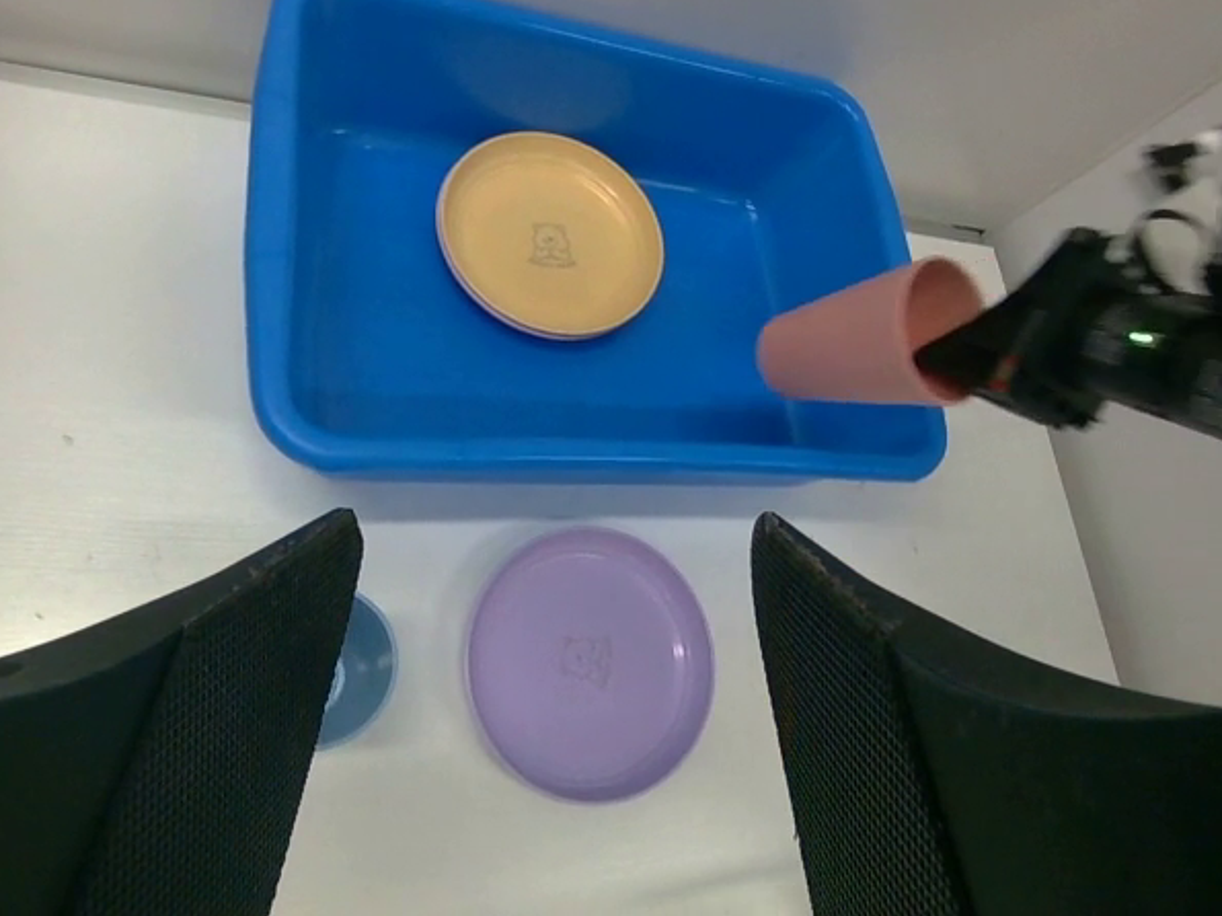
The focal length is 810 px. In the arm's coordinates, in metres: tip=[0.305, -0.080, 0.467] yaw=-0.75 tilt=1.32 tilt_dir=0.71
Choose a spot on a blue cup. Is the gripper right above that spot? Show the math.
Blue cup: at (366, 666)
Spot straight below the gripper: (320, 708)
Offset right in the image ≈ 0.015 m
Offset up in the image ≈ 0.017 m
Image right, in the arm's axes = (cos(yaw), sin(yaw)) = (cos(-0.75), sin(-0.75)) = (0.732, -0.682)
Image up, in the arm's axes = (-sin(yaw), cos(yaw)) = (0.682, 0.732)
Move = offset right · image right + offset up · image up = 0.015 · (0.732, -0.682) + 0.017 · (0.682, 0.732) = (0.023, 0.002) m
Goal = tip + move = (0.305, -0.080) + (0.023, 0.002) = (0.328, -0.078) m
Length of the move = √(0.023² + 0.002²) = 0.023 m
Lined up (within 0.02 m)? 0.023 ≥ 0.02, so no
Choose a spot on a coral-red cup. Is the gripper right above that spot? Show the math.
Coral-red cup: at (845, 348)
Spot straight below the gripper: (320, 708)
Offset right in the image ≈ 0.276 m
Offset up in the image ≈ 0.214 m
Image right, in the arm's axes = (cos(yaw), sin(yaw)) = (cos(-0.75), sin(-0.75)) = (0.732, -0.682)
Image up, in the arm's axes = (-sin(yaw), cos(yaw)) = (0.682, 0.732)
Move = offset right · image right + offset up · image up = 0.276 · (0.732, -0.682) + 0.214 · (0.682, 0.732) = (0.348, -0.032) m
Goal = tip + move = (0.305, -0.080) + (0.348, -0.032) = (0.653, -0.112) m
Length of the move = √(0.348² + (-0.032)²) = 0.349 m
Lined up (within 0.02 m)? 0.349 ≥ 0.02, so no
